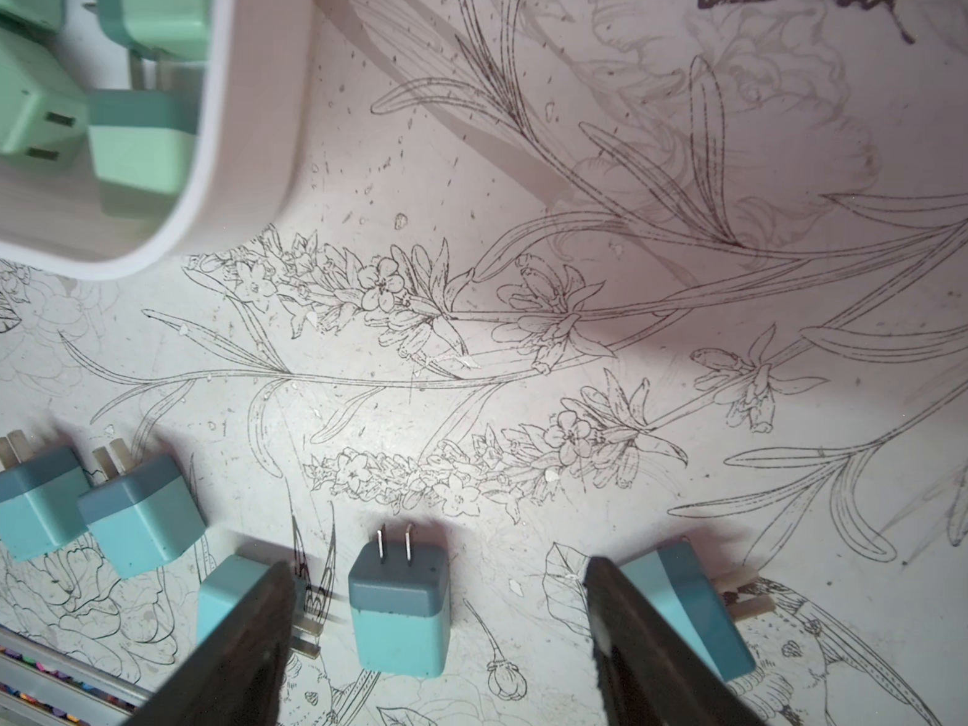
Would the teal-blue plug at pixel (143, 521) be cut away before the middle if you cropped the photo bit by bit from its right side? No.
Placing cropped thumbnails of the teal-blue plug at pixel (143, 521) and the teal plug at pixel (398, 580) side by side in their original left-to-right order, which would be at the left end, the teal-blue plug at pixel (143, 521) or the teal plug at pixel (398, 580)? The teal-blue plug.
